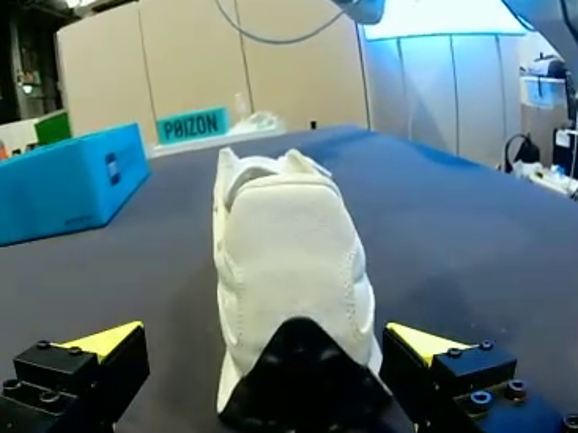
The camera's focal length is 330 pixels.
Input: Is the separation between the point at (186, 144) and the camera under 450cm? Answer yes or no.
Output: yes
Input: Report the depth value at the point at (285, 101). (Unit: cm)
Output: 225cm
Input: Check whether the distance from the camera to the point at (197, 277) exceeds 40cm. Answer yes or no.
Output: no
Input: which is nearer, the point at (481, 87) or the point at (528, 235)
Output: the point at (528, 235)
Input: In this picture, how far from the camera is the point at (322, 115) in cm?
Output: 227cm
Input: What depth does the camera see the point at (163, 107) at in cm?
Output: 232cm
